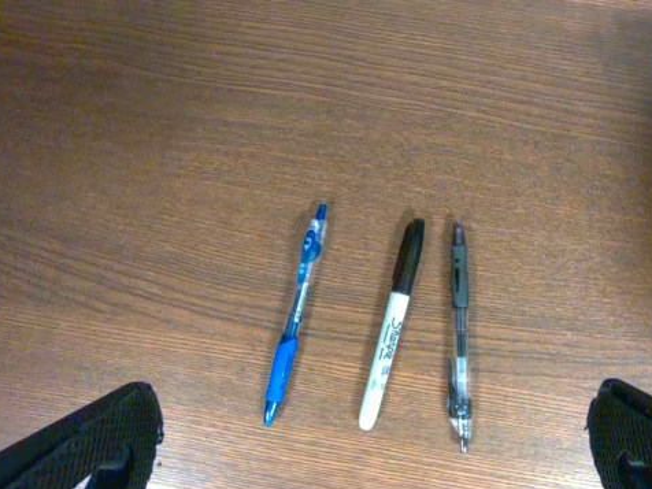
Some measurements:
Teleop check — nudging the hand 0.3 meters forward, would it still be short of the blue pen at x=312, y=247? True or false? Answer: false
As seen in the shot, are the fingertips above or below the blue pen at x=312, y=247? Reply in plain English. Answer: The fingertips appear below the blue pen at x=312, y=247 in the shot.
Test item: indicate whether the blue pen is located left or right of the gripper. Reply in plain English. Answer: Relative to my fingers, the blue pen is on my left.
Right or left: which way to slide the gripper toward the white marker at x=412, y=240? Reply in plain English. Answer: For alignment with the white marker, the direction of travel is right.
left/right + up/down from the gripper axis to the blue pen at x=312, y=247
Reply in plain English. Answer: In the gripper's own frame, pointing the fingers straight at the blue pen at x=312, y=247 calls for a shift of 0.043 meters left and 0.053 meters down.
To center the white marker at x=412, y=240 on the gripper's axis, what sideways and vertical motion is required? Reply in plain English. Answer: Aligning the claw with the white marker at x=412, y=240 in the gripper's own frame takes 0.020 meters right and 0.050 meters down.
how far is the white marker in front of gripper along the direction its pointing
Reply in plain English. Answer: The approach depth from the fingertips to the white marker is about 0.190 meters.
